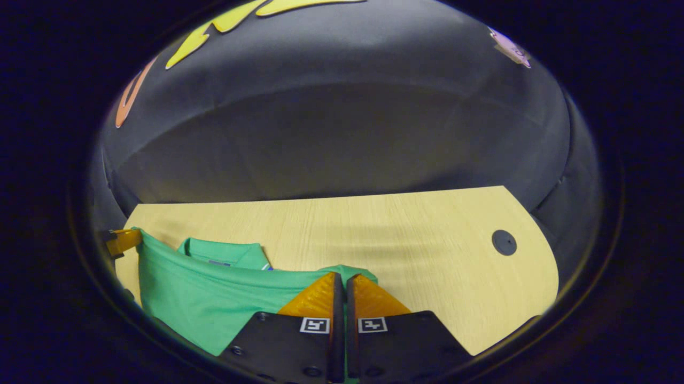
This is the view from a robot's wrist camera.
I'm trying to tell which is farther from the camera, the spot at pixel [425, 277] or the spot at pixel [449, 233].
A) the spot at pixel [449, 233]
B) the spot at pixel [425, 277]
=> A) the spot at pixel [449, 233]
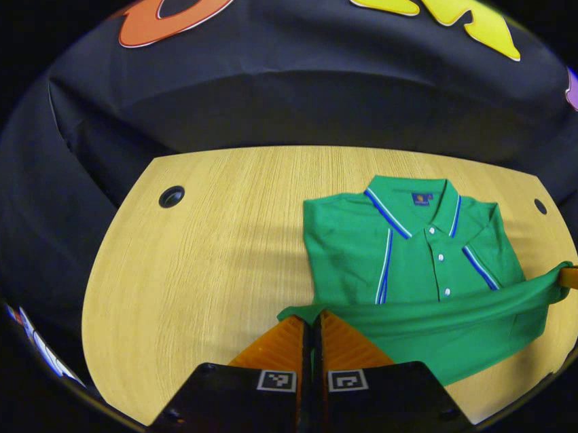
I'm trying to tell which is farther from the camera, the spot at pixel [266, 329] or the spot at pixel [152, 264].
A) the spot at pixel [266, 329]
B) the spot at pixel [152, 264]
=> B) the spot at pixel [152, 264]
